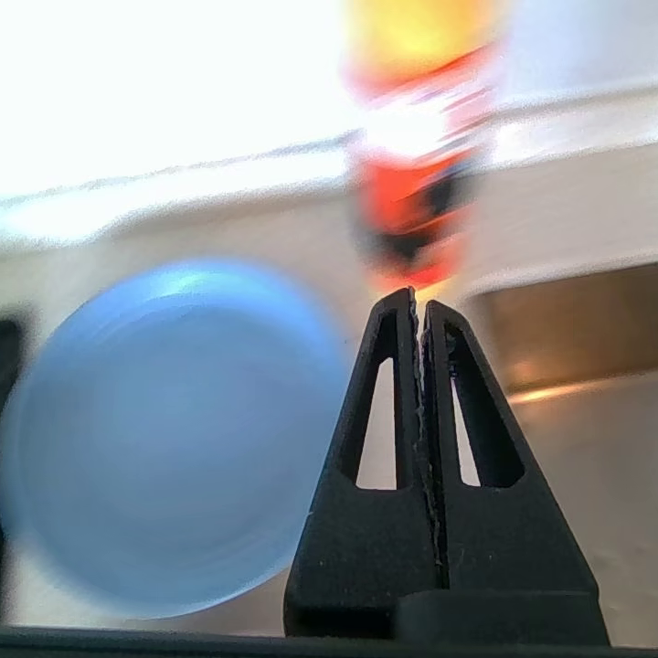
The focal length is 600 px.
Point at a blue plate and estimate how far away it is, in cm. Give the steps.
Location: (168, 419)
Edge pixels: (111, 605), (217, 261)
Size in pixels = √((217 - 111)² + (605 - 261)²) = 360 px
True size ≈ 21.4 cm
Distance = focal length · true size / size in pixels = 600 · 21.4 / 360 = 35.7 cm
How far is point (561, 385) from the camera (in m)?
0.57
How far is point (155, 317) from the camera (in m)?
0.40
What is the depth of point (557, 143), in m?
0.45
